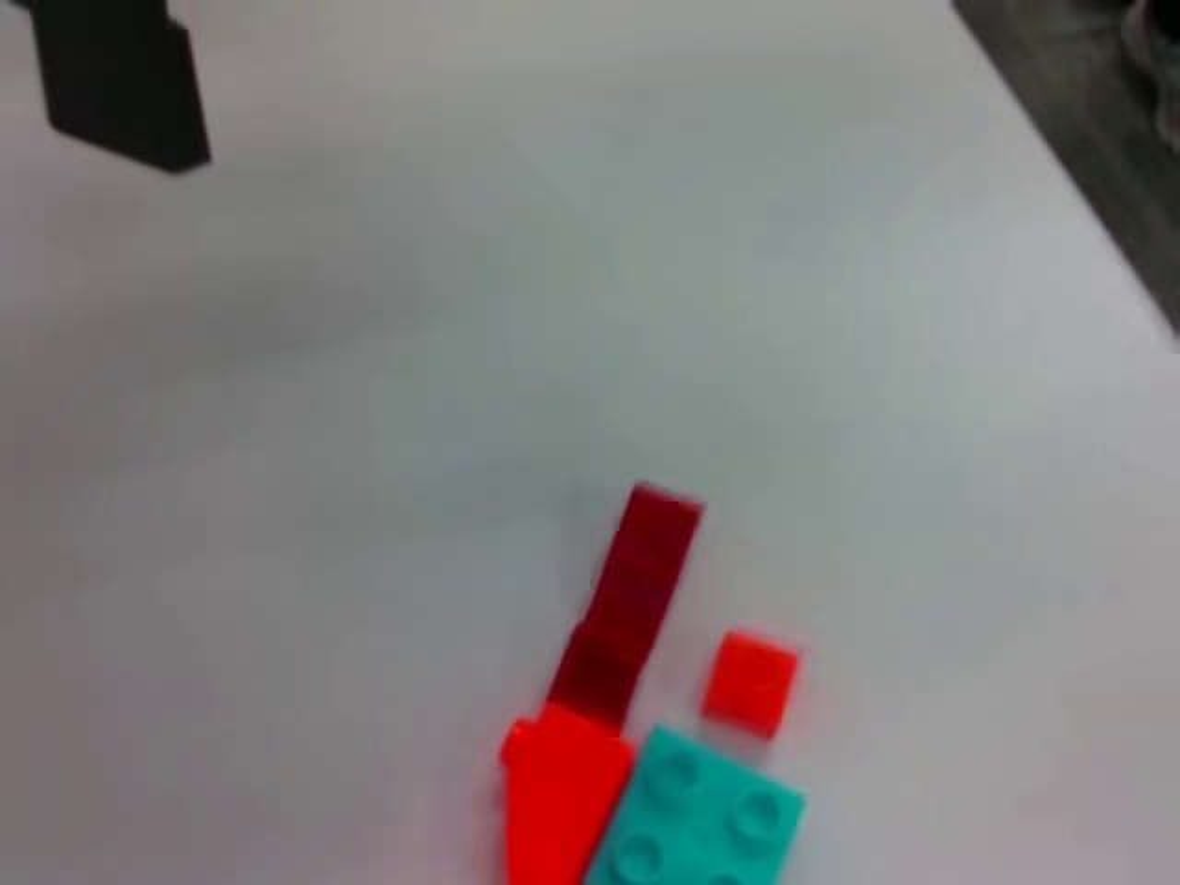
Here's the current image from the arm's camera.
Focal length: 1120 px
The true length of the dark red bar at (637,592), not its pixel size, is 5 centimetres.
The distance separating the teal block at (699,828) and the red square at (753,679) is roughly 3 centimetres.
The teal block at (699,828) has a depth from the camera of 20 centimetres.
